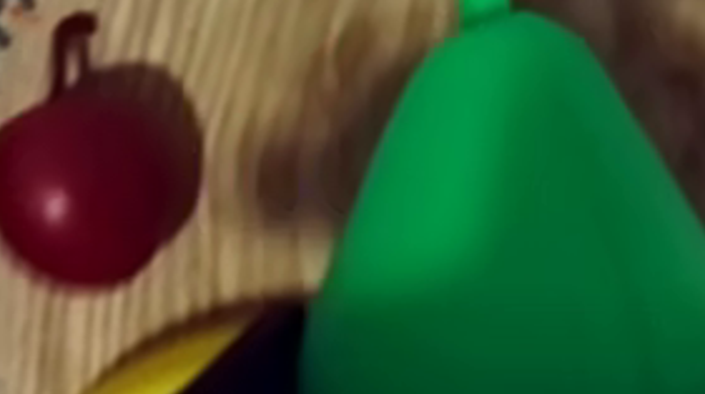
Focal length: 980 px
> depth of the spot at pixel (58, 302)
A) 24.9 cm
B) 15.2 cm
A)
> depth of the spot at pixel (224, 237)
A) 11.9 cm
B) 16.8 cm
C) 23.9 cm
C)
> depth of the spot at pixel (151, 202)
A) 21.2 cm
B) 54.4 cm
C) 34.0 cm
A)
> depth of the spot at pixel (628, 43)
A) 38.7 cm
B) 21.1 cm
B)
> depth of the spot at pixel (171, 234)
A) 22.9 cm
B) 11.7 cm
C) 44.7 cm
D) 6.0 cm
A)
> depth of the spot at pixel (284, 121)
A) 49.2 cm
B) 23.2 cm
B)
